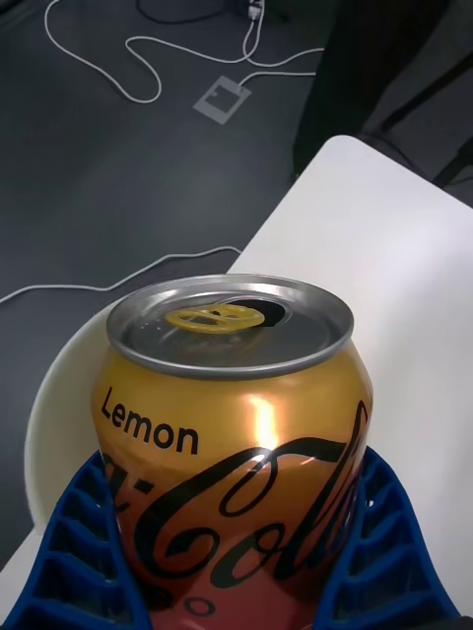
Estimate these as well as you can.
What's the depth of the spot at 83,338 in this frame? I need it in feet.
Answer: 0.8 ft
Which one's nearer, the spot at 303,4 or the spot at 404,346?
Answer: the spot at 404,346
In this picture, how far from the camera is the spot at 113,187? I need it in feet.
Answer: 4.8 ft
Is the spot at 451,449 nearer to the point the photo was taken from than the spot at 100,233? Return a boolean.
Answer: true
